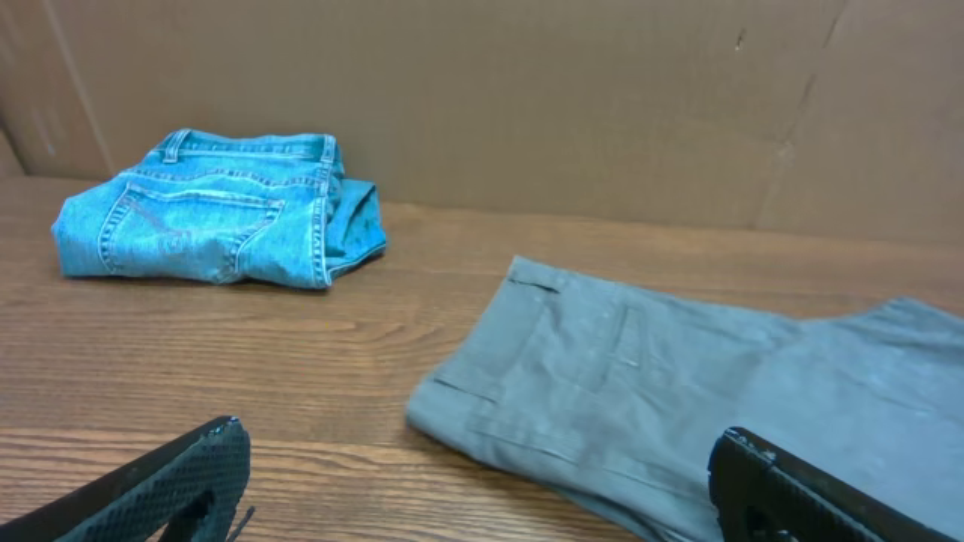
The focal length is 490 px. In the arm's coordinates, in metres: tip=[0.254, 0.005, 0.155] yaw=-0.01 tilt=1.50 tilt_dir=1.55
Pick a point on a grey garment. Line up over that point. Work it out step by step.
Grey garment: at (591, 390)
Spot straight below the gripper: below the picture
Gap right in the picture ≈ 0.086 m
Gap up in the picture ≈ 0.178 m
Picture right, in the arm's axes = (cos(yaw), sin(yaw)) = (cos(-0.01), sin(-0.01)) = (1.000, -0.010)
Picture up, in the arm's axes = (-sin(yaw), cos(yaw)) = (0.010, 1.000)
Move = gap right * picture right + gap up * picture up = 0.086 * (1.000, -0.010) + 0.178 * (0.010, 1.000) = (0.088, 0.177) m
New position = tip + move = (0.254, 0.005) + (0.088, 0.177) = (0.342, 0.182) m
Length of the move = sqrt(0.088^2 + 0.177^2) = 0.198 m
Lined up to begin with (within 0.02 m)? 0.198 >= 0.02, so no
